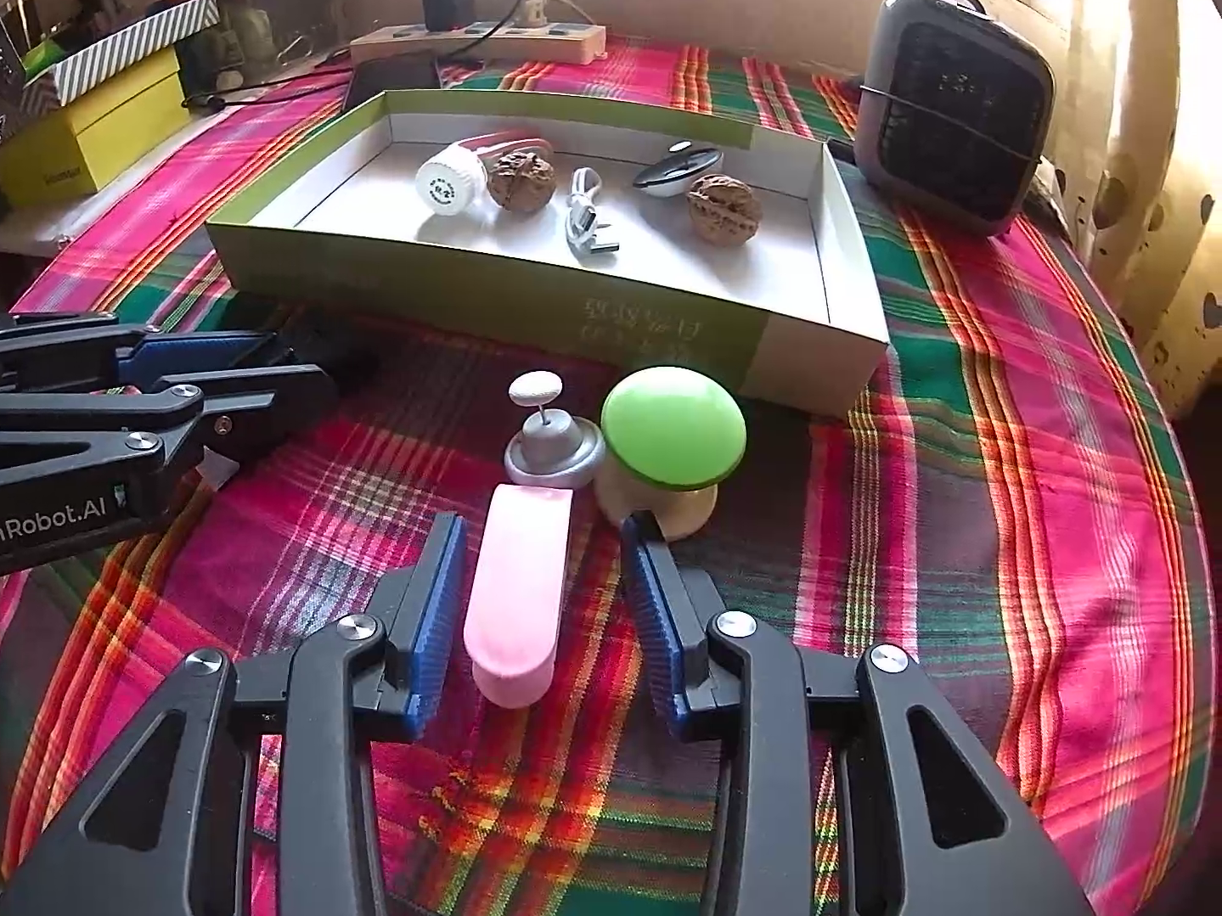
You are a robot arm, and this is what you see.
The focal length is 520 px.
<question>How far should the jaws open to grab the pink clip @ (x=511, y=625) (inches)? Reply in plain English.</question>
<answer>The pink clip @ (x=511, y=625) is roughly 0.7 in across.</answer>
